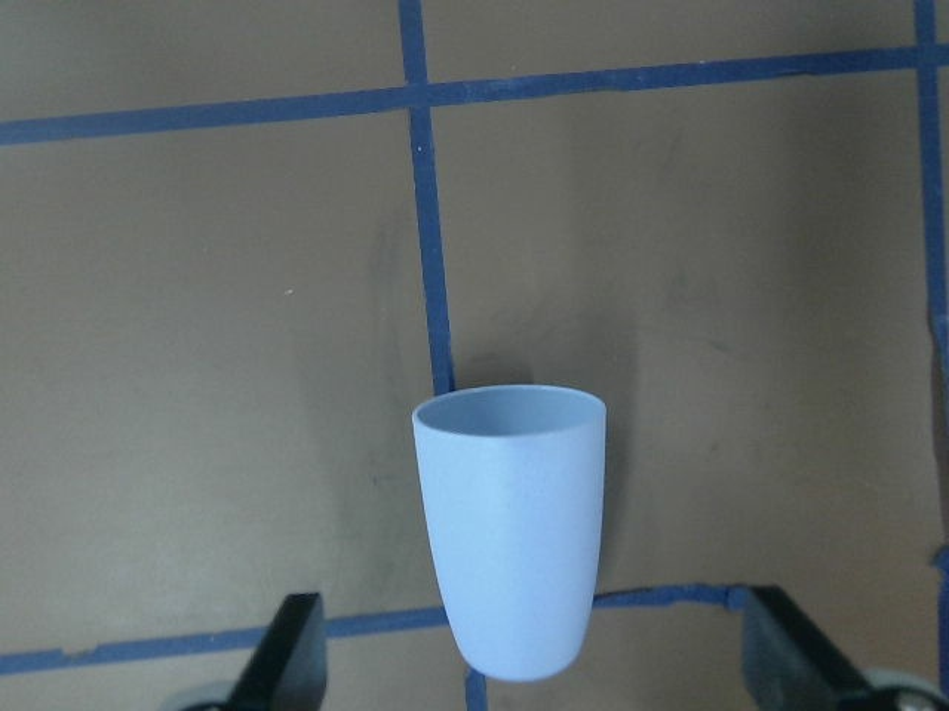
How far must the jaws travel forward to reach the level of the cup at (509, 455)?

3.3 in

